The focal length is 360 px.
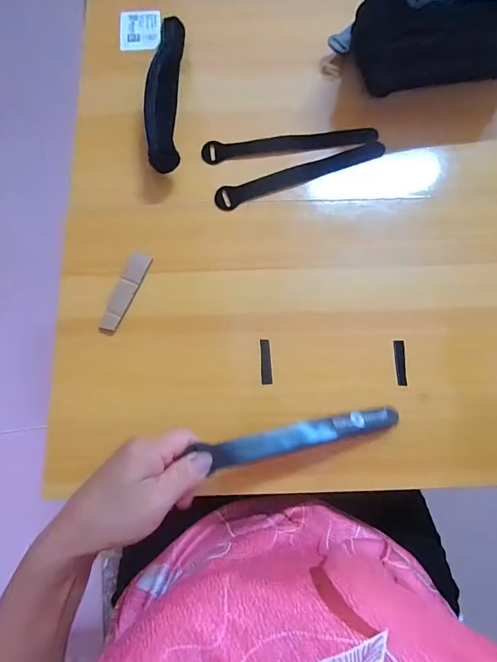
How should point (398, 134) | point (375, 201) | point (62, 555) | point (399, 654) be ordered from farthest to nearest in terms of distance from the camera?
point (398, 134) → point (375, 201) → point (62, 555) → point (399, 654)

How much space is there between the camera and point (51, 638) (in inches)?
9.57

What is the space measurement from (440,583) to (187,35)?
0.73m

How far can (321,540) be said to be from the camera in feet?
1.07

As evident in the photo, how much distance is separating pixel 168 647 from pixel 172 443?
0.12 m

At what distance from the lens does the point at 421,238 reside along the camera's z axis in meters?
0.41

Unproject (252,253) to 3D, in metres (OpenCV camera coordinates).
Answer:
(0.005, -0.089, 0.416)

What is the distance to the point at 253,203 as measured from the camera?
1.325 feet

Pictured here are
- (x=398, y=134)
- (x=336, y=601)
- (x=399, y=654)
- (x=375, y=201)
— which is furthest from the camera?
(x=398, y=134)

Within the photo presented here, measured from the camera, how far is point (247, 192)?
401 millimetres

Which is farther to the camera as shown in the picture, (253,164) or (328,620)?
(253,164)

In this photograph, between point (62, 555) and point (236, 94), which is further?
point (236, 94)

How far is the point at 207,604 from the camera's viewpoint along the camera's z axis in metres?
0.21

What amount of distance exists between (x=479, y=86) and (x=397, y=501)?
20.15 inches

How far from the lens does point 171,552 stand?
0.34 meters

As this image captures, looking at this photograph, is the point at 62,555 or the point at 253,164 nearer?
the point at 62,555

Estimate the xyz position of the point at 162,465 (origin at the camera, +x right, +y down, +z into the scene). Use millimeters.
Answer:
(-64, 100, 268)

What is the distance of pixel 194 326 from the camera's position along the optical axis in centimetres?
42.2

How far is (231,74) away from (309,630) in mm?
538

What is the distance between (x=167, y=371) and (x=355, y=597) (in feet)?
0.92

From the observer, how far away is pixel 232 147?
414 mm

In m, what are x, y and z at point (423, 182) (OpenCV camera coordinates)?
(0.194, -0.164, 0.401)

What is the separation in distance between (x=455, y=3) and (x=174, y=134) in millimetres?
291
